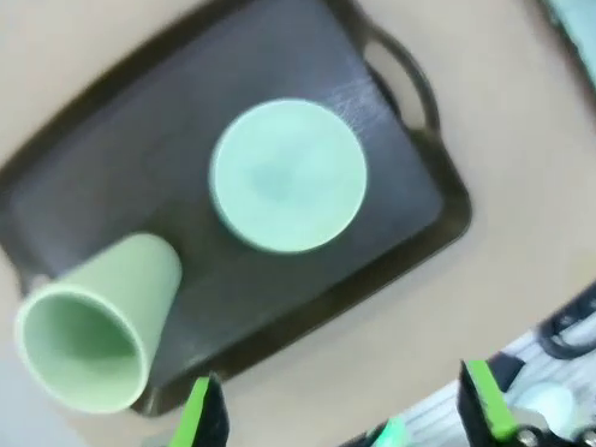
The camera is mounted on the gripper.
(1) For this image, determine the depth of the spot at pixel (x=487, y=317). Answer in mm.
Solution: 422 mm
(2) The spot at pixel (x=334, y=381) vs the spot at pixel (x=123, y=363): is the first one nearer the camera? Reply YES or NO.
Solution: NO
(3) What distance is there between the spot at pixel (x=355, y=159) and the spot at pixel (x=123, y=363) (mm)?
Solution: 224 mm
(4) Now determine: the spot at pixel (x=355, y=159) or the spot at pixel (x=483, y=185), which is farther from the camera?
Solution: The spot at pixel (x=483, y=185)
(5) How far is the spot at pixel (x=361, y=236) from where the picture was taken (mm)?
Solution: 389 mm
